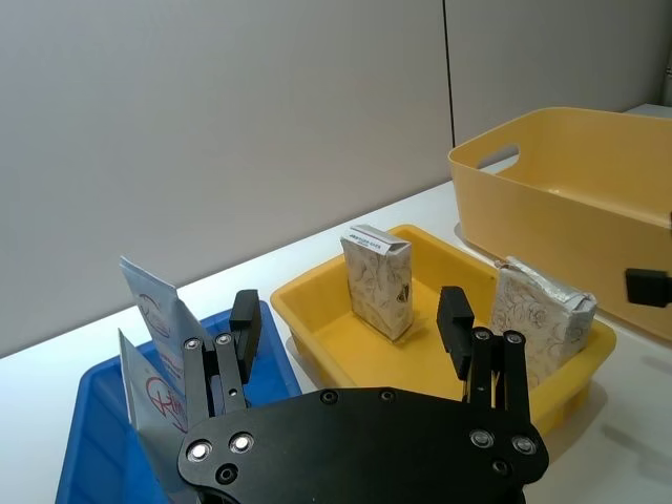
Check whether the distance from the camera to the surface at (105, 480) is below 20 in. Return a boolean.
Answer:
True
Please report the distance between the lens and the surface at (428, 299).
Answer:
About 46.0 cm
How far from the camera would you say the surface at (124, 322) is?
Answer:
About 52.7 cm
